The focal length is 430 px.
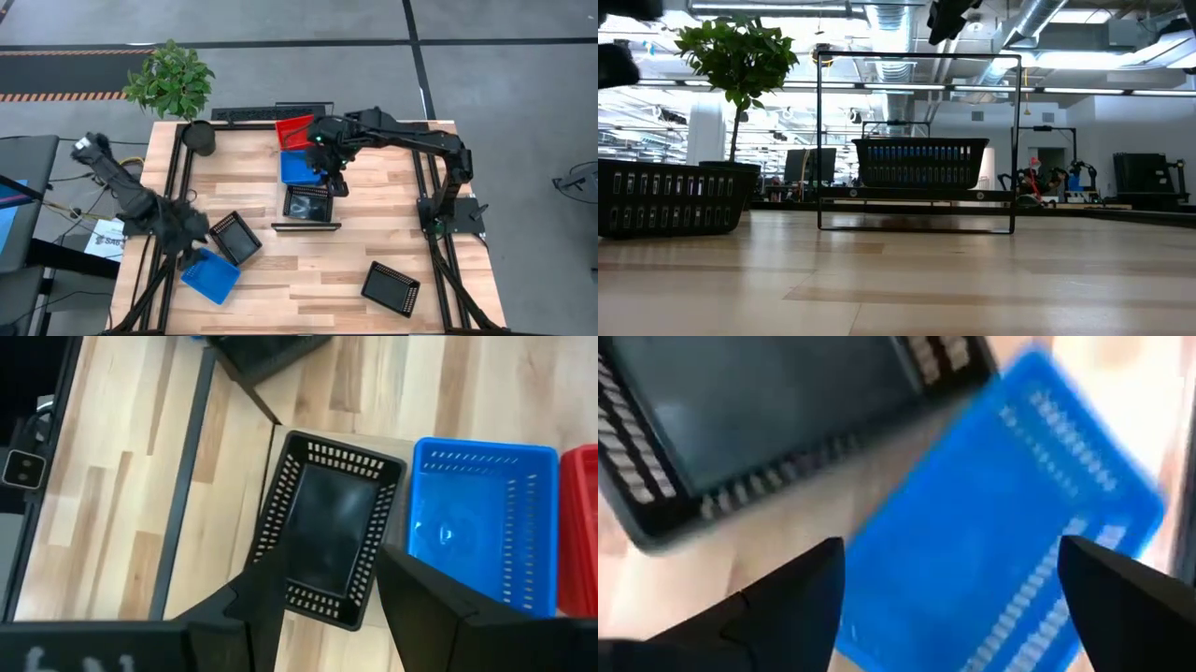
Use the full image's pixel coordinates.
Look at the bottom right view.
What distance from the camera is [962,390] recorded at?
0.191m

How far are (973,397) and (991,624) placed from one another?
0.428 ft

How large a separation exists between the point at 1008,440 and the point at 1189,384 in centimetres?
16.6

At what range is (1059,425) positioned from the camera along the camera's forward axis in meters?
0.212

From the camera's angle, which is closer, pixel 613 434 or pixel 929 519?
pixel 613 434

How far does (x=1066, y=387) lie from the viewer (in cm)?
19.3

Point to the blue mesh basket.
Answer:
[1000,585]

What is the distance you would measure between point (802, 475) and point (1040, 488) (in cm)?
15.2

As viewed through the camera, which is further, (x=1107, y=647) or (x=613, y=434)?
(x=613, y=434)

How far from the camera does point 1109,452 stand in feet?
0.678

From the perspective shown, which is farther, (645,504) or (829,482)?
(829,482)

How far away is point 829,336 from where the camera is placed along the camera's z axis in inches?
8.43

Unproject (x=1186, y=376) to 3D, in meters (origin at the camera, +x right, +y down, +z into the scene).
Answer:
(0.211, -0.093, 0.298)

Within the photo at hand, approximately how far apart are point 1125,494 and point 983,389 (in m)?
0.100

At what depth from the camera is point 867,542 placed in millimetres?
173

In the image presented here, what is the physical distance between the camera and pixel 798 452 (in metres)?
0.210

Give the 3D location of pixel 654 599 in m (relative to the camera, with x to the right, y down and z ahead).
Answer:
(-0.106, 0.042, 0.193)

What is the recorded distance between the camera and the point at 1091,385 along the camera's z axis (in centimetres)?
27.0
